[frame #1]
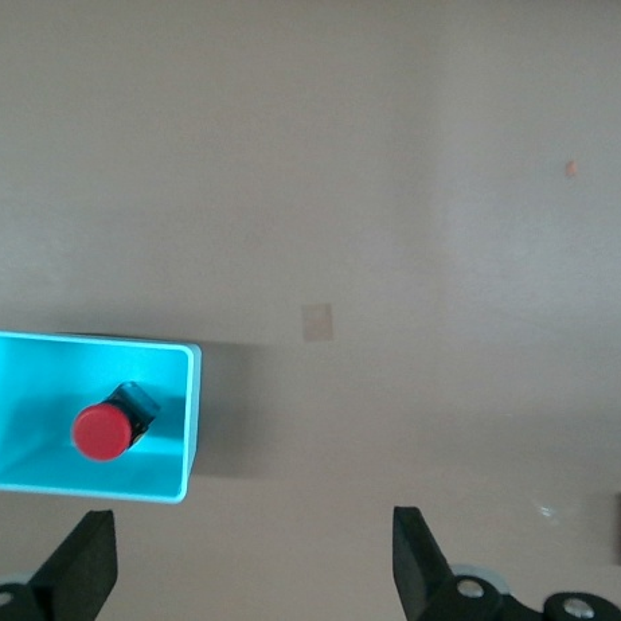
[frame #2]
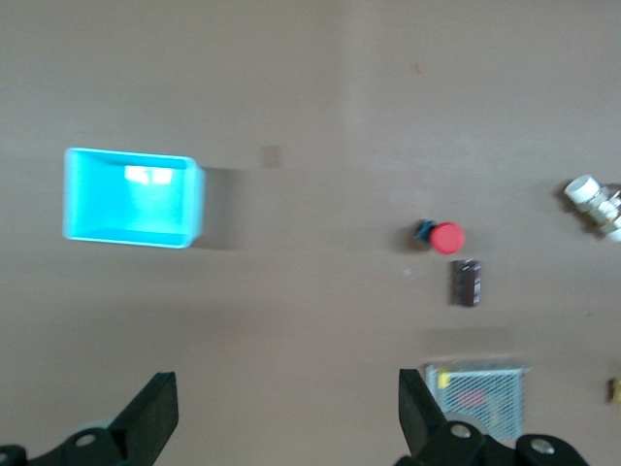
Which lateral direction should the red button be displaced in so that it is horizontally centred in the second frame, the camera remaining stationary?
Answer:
Left
